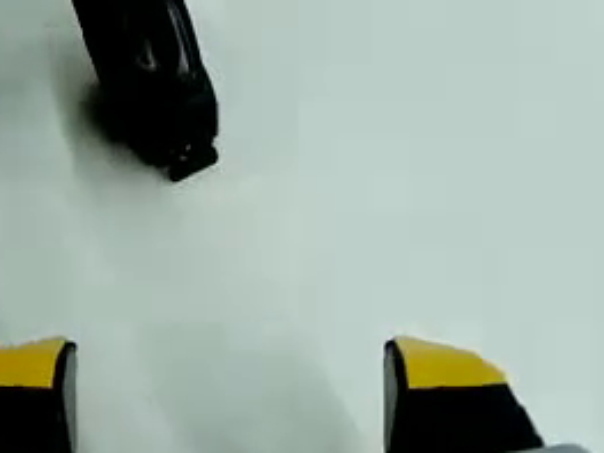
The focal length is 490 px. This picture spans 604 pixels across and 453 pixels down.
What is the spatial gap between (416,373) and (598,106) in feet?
0.737

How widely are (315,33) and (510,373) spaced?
0.693ft

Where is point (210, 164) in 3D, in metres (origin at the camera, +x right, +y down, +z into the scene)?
(-0.042, -0.028, 0.218)

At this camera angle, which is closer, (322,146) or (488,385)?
(488,385)

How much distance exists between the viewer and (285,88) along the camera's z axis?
0.806 ft

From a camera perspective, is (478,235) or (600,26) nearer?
(478,235)

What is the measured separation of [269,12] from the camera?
281 millimetres

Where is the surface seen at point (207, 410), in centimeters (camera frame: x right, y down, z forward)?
(-3.1, 6.8, 16.6)

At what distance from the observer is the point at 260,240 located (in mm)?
202

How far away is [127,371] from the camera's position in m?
0.171

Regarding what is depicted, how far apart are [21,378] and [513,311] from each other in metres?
0.173

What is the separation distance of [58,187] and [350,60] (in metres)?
0.169

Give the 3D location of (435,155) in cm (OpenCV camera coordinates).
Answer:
(6.4, -3.2, 22.4)

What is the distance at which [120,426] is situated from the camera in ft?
0.526

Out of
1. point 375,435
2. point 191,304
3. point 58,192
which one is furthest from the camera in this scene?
point 58,192

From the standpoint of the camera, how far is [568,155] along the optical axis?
0.733ft

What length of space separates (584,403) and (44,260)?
0.766 feet

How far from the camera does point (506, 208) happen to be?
209 millimetres

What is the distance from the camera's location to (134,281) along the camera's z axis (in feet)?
0.626

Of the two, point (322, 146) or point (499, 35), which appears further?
point (499, 35)

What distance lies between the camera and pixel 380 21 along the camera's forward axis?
276mm

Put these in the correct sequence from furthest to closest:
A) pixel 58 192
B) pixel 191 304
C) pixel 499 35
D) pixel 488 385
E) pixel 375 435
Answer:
pixel 499 35 > pixel 58 192 > pixel 191 304 > pixel 375 435 > pixel 488 385

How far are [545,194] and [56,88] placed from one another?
0.886 feet
